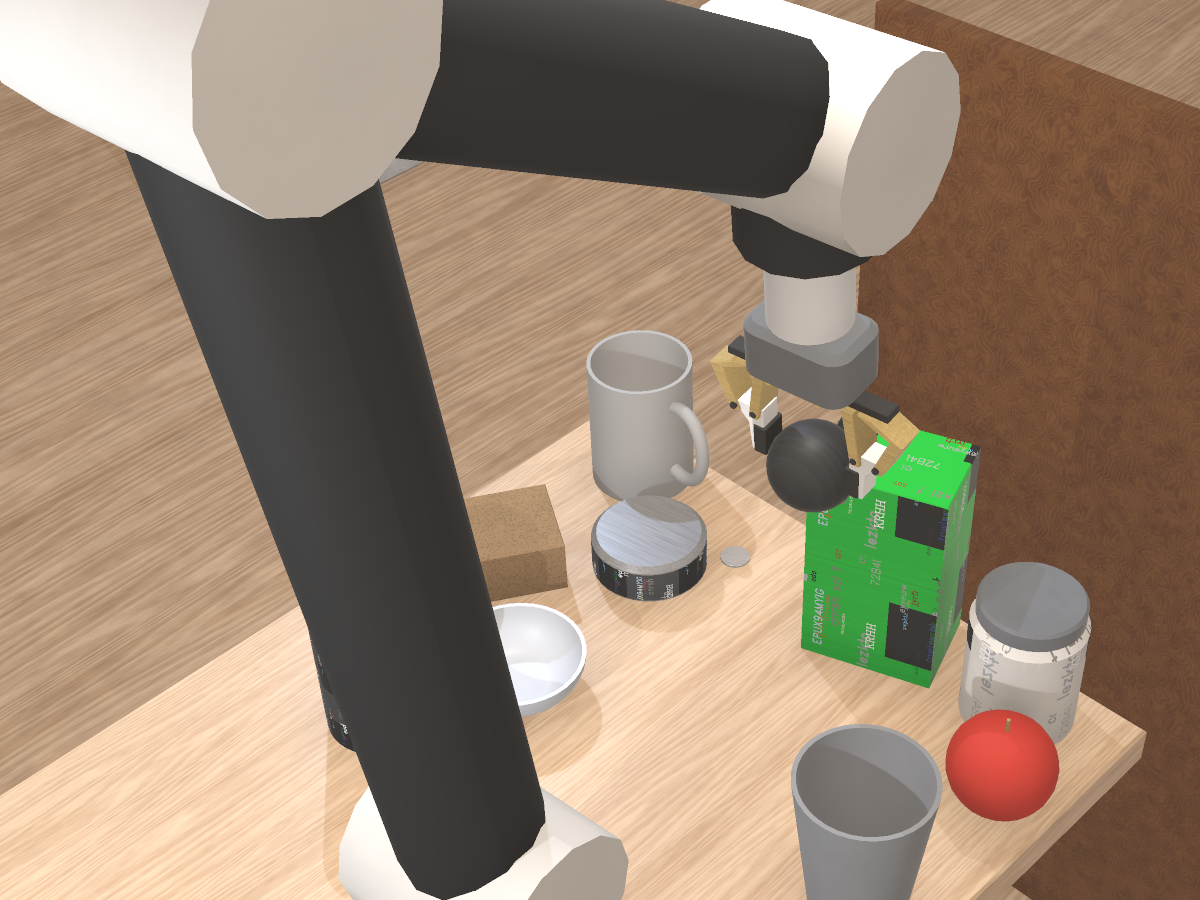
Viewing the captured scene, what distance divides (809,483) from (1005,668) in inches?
7.56

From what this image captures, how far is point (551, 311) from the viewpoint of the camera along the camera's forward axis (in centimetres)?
286.9

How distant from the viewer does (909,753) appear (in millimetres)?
1058

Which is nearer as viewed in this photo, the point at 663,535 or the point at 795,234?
the point at 795,234

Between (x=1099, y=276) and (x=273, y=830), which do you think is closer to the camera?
(x=273, y=830)

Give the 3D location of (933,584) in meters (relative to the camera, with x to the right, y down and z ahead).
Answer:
(0.217, 0.087, 1.173)

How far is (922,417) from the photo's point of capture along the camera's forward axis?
68.04 inches

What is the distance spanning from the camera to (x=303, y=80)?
1.852ft

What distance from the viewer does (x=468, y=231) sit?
120.43 inches

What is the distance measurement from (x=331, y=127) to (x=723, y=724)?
0.719 metres

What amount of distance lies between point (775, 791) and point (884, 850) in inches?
6.69

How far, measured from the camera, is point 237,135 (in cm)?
55.2

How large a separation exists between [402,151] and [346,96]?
0.283 feet

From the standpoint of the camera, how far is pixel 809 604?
123.8 centimetres

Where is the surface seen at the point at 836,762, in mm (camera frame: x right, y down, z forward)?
(141, 186, 1076)

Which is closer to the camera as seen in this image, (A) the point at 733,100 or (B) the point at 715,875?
(A) the point at 733,100

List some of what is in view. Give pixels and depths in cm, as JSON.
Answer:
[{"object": "coin", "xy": [735, 556], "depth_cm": 134.1}, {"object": "box", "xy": [893, 563], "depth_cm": 117.8}]

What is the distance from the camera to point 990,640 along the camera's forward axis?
3.742 ft
